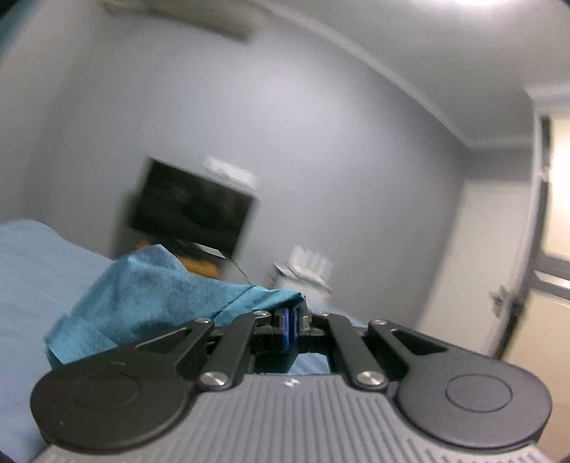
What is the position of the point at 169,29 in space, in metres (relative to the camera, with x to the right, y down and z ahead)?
(-1.070, -1.846, 1.620)

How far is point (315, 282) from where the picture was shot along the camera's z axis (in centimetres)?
213.3

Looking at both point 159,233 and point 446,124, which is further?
point 446,124

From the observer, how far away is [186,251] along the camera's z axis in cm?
179.8

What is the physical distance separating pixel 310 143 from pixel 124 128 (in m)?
1.558

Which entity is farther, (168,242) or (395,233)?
(395,233)

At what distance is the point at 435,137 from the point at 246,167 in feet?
7.083

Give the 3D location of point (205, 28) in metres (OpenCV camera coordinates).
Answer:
(-0.753, -1.846, 1.711)

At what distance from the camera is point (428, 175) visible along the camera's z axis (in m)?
2.584

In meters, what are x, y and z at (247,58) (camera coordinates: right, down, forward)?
(-0.372, -1.539, 1.874)

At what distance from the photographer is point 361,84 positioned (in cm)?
221.4

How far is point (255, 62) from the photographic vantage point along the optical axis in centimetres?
190.0

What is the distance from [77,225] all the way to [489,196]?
4.235m

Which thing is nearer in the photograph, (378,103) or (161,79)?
(161,79)

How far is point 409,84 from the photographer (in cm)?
239.7

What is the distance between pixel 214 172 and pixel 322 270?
3.967ft

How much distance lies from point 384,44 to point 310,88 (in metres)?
0.939

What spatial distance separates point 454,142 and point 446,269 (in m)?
1.562

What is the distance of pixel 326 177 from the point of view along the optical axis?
222.0 cm

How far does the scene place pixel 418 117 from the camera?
2.469 meters
